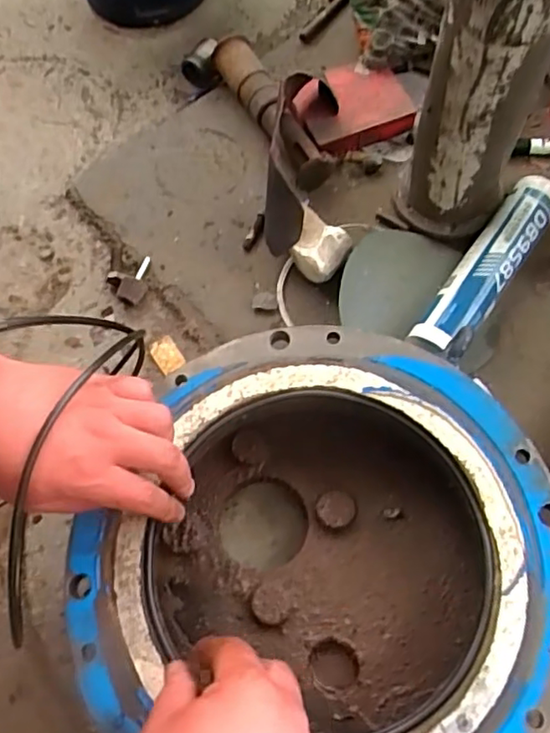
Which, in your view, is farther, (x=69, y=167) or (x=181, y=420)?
(x=69, y=167)

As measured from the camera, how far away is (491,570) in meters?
0.448

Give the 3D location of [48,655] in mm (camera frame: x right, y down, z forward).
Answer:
(-193, 246, 539)

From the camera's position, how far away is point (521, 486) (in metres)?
0.465

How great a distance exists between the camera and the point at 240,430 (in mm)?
565

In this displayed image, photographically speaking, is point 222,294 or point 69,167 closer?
point 222,294

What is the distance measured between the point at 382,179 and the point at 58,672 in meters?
0.582

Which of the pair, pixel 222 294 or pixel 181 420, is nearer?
pixel 181 420

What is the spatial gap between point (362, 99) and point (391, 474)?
422 millimetres

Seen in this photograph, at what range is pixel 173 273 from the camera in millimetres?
659

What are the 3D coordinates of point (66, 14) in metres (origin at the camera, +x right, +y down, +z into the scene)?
(-0.276, -0.466, 0.814)

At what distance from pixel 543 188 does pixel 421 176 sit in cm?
12.8

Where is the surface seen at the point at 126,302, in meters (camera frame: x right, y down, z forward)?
(-0.154, -0.066, 0.646)

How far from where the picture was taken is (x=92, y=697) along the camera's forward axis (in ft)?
1.396

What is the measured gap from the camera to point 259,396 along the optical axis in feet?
1.674

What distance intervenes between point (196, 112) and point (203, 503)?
46.4cm

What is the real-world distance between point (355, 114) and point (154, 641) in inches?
22.09

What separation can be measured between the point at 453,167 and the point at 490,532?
32.2cm

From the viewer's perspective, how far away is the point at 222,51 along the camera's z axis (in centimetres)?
72.2

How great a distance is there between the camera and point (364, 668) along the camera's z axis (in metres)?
0.493

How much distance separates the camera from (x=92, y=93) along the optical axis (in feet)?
2.543

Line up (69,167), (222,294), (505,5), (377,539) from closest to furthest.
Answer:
(505,5), (377,539), (222,294), (69,167)

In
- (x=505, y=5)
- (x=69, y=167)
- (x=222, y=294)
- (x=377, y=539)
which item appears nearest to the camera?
(x=505, y=5)
